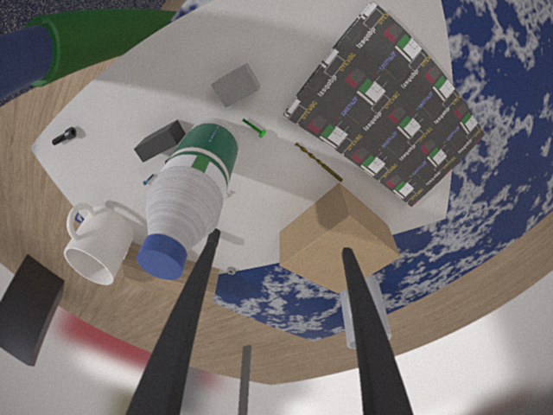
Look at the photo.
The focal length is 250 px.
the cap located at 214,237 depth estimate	33.3 centimetres.
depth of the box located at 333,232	26.2 centimetres.
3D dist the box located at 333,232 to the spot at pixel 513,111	30.3 centimetres.
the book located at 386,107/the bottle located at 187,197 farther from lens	The book.
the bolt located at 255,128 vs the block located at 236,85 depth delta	4.2 centimetres.
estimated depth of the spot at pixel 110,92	21.3 centimetres.
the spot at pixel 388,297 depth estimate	48.5 centimetres.
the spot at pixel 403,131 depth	23.2 centimetres.
